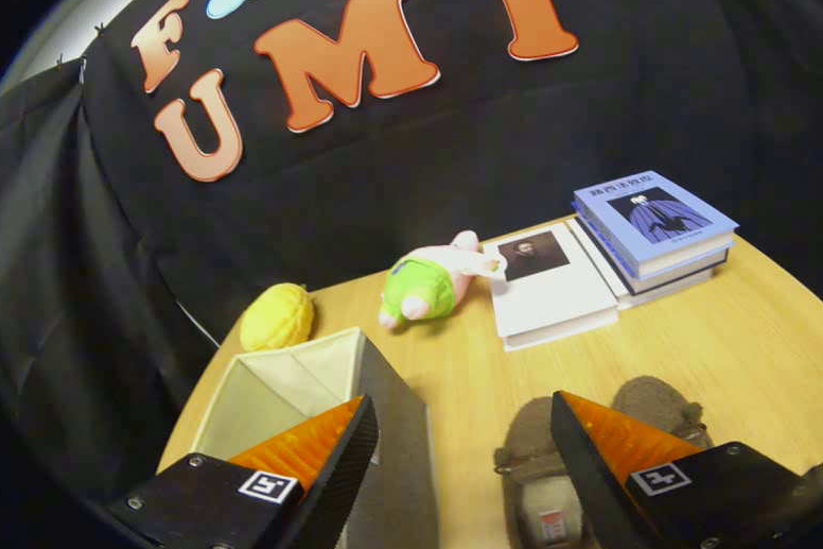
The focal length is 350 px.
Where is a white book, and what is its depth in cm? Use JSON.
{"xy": [547, 284], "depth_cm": 48.6}
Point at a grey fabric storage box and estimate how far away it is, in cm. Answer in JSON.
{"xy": [399, 456], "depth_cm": 25.2}
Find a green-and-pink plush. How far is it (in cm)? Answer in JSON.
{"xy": [428, 280], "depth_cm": 48.7}
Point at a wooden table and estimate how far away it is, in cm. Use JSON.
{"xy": [728, 359], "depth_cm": 28.8}
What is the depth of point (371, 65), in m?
0.613
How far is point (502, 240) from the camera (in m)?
0.651
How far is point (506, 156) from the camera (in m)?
0.732
